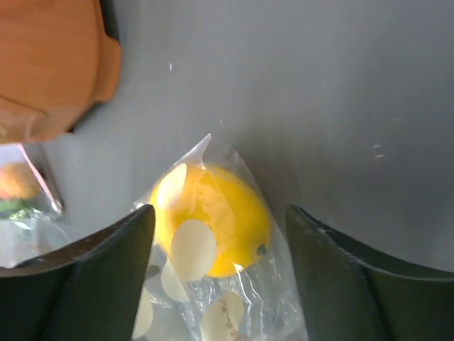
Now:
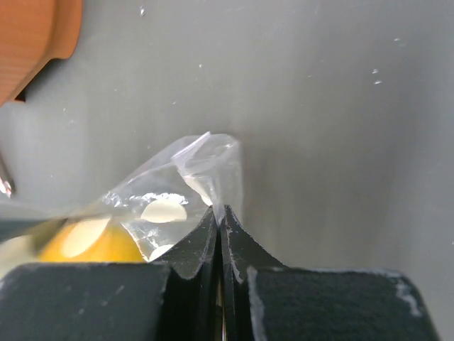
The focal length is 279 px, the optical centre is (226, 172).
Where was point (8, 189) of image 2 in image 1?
[59, 207]
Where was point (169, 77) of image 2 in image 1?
[194, 127]
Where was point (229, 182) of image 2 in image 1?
hidden
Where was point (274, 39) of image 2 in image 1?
[285, 104]
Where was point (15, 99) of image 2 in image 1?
[67, 131]
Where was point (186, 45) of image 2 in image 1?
[208, 100]
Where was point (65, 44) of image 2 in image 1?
[106, 90]
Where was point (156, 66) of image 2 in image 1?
[182, 116]
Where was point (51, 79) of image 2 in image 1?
[95, 116]
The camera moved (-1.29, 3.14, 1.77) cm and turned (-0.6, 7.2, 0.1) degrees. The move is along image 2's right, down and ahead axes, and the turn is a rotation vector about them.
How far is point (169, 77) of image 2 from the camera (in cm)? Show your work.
In image 1: (194, 127)
Lens distortion: small
Without the rotation = (194, 127) rotated by (0.6, -7.2, -0.1) degrees = (158, 123)
Shift in y = 123 - 77 = 46 px
Pixels from centre = 123 - 172 = -49 px
Depth = (focal length · move down - pixels from centre · move ahead) / shift = (279 · 3.14 - (-49) · 1.77) / 46 = (876.06 - (-86.73)) / 46 = 962.79 / 46 = 20.9 cm
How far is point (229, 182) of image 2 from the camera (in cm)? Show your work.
In image 1: hidden, so can't triangulate
Estimated depth ≈ 17.7 cm
